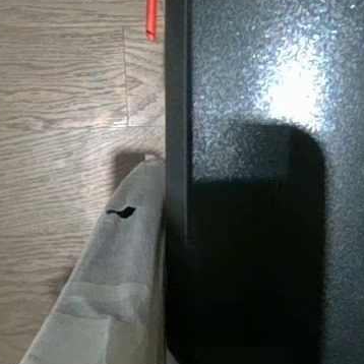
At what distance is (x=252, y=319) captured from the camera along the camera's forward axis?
4.30 inches

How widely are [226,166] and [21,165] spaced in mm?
793

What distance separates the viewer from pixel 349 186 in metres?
0.109

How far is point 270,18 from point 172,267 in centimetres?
4.5

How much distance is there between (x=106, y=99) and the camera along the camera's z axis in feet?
2.915

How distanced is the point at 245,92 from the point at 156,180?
0.027 metres

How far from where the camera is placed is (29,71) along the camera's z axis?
2.887ft

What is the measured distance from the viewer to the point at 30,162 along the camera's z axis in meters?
0.874

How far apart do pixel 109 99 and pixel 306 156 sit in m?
0.795

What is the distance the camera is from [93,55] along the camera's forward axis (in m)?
0.890

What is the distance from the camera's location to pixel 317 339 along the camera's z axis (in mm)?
108

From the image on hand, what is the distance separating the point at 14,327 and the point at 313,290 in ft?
2.662

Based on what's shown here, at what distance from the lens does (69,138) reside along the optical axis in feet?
2.889

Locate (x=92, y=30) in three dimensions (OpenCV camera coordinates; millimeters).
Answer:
(-119, -198, 892)

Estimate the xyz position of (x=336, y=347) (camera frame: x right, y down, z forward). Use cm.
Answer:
(2.6, 2.8, 10.8)

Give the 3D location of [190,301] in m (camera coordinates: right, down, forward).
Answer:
(0.001, 0.020, 0.110)

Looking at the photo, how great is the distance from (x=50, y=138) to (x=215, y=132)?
0.789m

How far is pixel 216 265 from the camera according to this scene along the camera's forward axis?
4.32 inches
